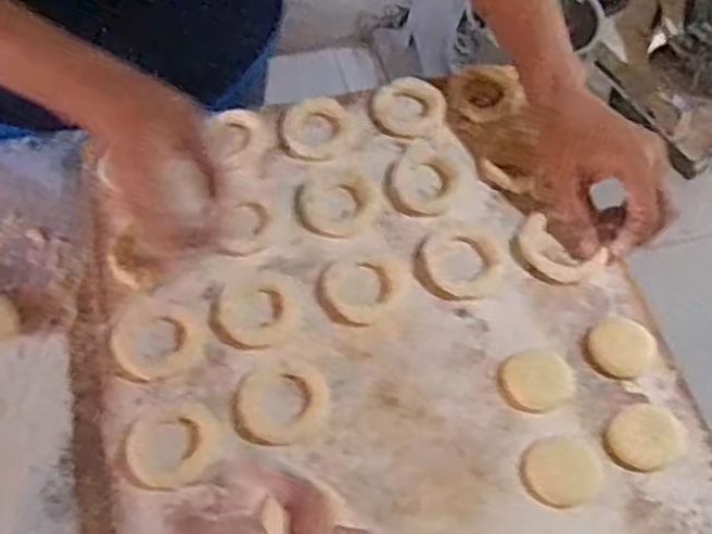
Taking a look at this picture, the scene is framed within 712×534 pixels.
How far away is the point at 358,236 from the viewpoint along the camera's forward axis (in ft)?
2.144

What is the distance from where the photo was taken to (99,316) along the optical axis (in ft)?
2.000

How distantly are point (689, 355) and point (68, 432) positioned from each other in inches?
66.44

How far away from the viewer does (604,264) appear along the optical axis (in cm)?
64.7

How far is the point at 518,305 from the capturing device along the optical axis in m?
0.628

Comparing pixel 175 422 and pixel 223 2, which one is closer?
pixel 175 422

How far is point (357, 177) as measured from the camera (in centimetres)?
68.4

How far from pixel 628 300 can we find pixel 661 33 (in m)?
1.488

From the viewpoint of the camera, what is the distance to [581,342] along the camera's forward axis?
0.616 meters

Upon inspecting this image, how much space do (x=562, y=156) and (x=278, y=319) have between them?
0.269 m

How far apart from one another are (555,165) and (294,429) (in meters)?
0.307

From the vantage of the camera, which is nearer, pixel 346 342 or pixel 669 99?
pixel 346 342

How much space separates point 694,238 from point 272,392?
160.6 cm

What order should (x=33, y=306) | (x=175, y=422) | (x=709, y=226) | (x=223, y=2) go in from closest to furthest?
(x=175, y=422)
(x=33, y=306)
(x=223, y=2)
(x=709, y=226)

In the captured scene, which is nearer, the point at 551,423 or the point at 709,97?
the point at 551,423

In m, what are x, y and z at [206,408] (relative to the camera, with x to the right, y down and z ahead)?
(-0.108, 0.102, 0.567)

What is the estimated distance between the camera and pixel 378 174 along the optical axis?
0.689m

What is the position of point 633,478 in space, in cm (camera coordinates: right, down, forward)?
(19.2, 14.6, 55.3)

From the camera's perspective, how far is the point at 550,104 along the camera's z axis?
26.23 inches

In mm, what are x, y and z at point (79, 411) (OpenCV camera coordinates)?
(-209, 110, 592)

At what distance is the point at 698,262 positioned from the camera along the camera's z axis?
191.5 centimetres

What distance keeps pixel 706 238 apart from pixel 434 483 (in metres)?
1.576

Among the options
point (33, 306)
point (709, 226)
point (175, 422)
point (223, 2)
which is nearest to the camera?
point (175, 422)
